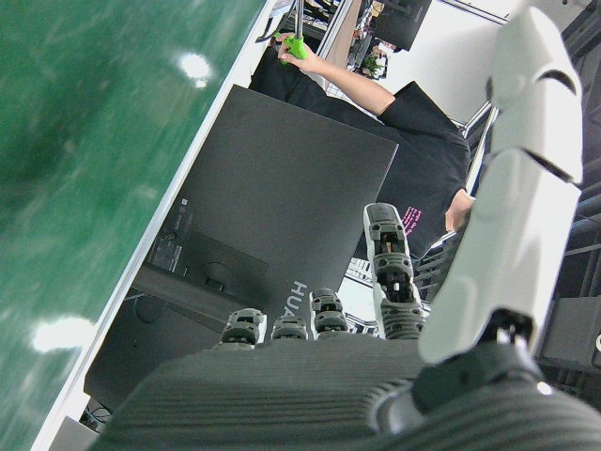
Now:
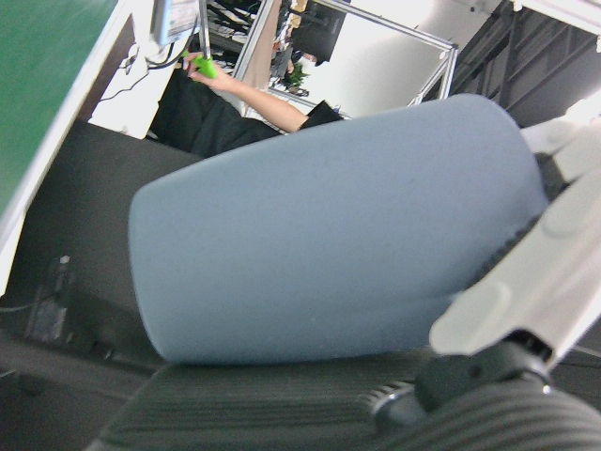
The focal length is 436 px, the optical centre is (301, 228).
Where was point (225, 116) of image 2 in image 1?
[310, 94]
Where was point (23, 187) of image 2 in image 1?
[227, 87]
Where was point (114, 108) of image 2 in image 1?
hidden
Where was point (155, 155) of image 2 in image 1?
[274, 109]
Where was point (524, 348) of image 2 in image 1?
on the gripper
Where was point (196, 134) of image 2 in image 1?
hidden
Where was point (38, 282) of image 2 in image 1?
hidden
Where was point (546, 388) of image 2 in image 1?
on the gripper
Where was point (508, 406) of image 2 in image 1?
on the gripper
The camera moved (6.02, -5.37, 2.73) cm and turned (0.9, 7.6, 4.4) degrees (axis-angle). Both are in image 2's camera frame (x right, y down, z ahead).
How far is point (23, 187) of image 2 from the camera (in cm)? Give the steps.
In image 1: (227, 87)
Lens distortion: small
With the camera's turn undone = (227, 87) rotated by (-0.9, -7.6, -4.4) degrees = (156, 98)
Shift in x = 156 − 23 = 133 px
Pixels from centre = 156 − 301 = -145 px
Depth = (focal length × move right − pixels from centre × move ahead) / shift = (436 × 6.02 − (-145) × 2.73) / 133 = (2624.72 − (-395.85)) / 133 = 3020.57 / 133 = 22.7 cm
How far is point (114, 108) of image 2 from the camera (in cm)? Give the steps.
In image 1: hidden, so can't triangulate
Depth by eye ≈ 95.4 cm
